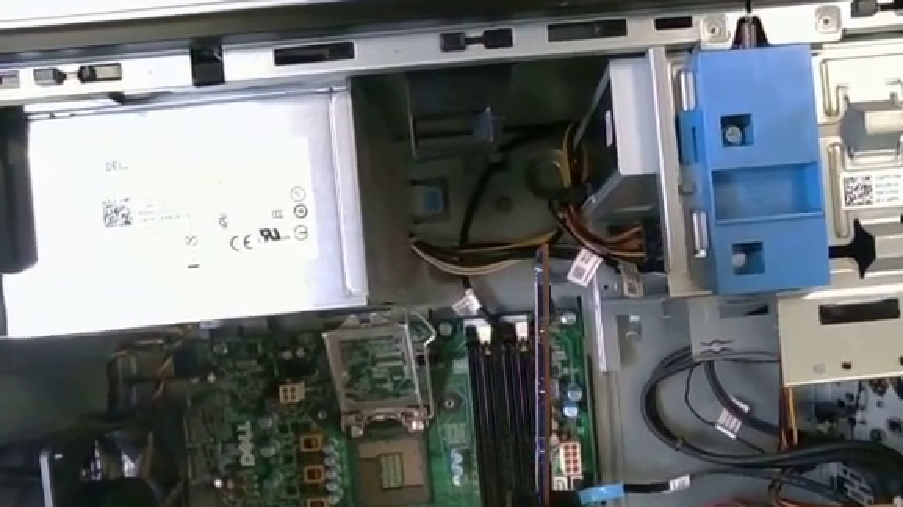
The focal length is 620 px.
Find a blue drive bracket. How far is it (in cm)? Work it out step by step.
Pixel: (748, 132)
Edges: (741, 49), (761, 291)
Size in the image = √((761 − 741)² + (291 − 49)²) = 243 px
Actual size ≈ 8.1 cm
Depth = focal length × actual size ÷ size in the image = 620 × 8.1 ÷ 243 = 20.7 cm
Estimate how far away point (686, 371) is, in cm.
37.1
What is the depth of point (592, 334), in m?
0.369
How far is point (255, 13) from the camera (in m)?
0.200
